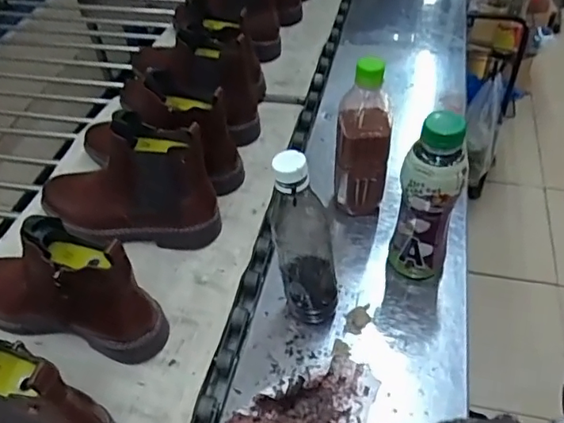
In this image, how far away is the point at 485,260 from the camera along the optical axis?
5.275ft

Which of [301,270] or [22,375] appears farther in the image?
[301,270]

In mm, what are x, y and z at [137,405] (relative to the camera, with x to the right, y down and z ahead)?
(-151, 202, 565)

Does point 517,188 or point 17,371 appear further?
point 517,188

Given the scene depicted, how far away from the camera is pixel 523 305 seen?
1477 millimetres

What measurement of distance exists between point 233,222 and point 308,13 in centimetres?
59.4

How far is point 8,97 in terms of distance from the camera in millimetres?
995

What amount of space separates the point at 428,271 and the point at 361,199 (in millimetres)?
127

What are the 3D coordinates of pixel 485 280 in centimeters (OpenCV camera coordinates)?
(56.4, 19.2, 150.0)

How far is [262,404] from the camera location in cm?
51.9

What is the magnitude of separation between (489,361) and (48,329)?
3.976 feet

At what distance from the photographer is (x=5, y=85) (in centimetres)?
102.0

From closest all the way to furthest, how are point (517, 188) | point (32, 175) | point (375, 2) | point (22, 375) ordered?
point (22, 375) < point (32, 175) < point (375, 2) < point (517, 188)

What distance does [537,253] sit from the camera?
162.8cm

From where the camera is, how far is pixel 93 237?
696mm

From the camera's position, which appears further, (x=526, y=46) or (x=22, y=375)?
(x=526, y=46)

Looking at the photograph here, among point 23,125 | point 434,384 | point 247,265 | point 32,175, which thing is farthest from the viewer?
point 23,125

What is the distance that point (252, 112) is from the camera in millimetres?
849

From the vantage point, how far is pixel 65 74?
102.9cm

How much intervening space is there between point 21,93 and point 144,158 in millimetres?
493

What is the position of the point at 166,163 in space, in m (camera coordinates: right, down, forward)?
(-0.140, -0.058, 0.659)

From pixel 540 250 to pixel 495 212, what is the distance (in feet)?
0.566

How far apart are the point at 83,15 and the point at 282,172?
981 millimetres
